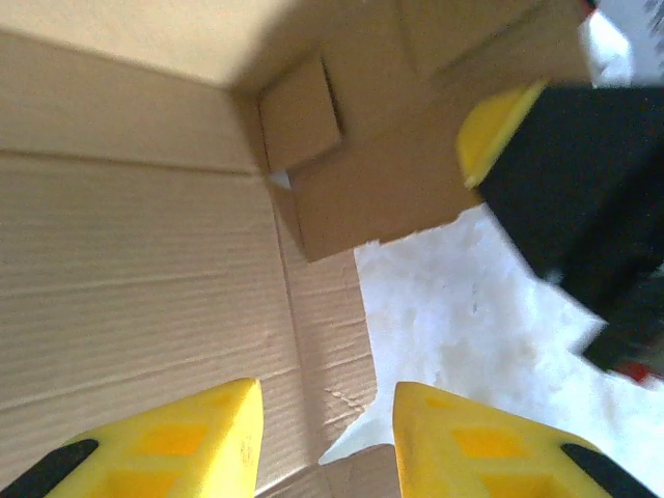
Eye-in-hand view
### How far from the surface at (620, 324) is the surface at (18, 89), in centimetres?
22.8 cm

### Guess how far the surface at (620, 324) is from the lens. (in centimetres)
8.9 cm

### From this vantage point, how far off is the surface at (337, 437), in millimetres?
219 mm

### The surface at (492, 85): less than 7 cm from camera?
no

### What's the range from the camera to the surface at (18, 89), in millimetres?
171 mm

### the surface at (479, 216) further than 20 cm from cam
yes

